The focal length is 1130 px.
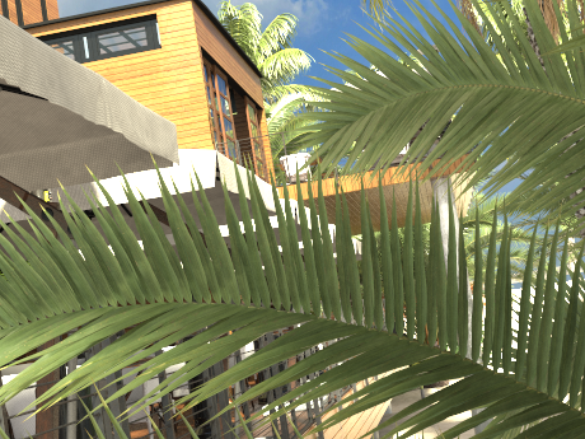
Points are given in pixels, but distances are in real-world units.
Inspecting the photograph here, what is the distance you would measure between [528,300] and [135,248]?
69cm

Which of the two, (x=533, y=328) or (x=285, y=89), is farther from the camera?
(x=285, y=89)

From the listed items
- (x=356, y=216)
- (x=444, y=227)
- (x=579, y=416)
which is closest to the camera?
(x=579, y=416)

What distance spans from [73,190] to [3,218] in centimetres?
45

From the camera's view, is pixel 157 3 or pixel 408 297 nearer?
pixel 408 297

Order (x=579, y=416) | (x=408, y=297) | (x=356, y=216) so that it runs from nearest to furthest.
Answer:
(x=579, y=416) → (x=408, y=297) → (x=356, y=216)

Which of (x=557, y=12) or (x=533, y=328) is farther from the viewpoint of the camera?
(x=557, y=12)

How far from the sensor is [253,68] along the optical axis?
90.0 ft

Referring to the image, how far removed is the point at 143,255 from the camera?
1976 millimetres

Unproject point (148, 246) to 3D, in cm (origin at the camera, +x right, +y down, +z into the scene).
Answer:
(-26, 5, 200)

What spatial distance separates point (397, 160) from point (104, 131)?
56.1ft

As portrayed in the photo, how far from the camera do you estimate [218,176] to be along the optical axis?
27.6 ft

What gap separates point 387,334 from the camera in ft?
5.83

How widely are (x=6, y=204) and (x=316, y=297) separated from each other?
201 inches

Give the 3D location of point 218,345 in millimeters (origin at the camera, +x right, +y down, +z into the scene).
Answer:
(-111, 188, 1688)

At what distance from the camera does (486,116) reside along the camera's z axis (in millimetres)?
2655

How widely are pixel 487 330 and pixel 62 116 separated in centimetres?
387

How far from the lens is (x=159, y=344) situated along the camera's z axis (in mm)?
1764

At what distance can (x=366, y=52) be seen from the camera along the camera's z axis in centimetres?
302

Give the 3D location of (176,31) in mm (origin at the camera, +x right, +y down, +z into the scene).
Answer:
(-2161, -3497, 20865)

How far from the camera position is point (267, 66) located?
44.2 metres

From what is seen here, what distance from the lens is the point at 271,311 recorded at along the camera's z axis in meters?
1.84

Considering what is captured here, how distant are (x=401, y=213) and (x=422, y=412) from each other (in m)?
25.5
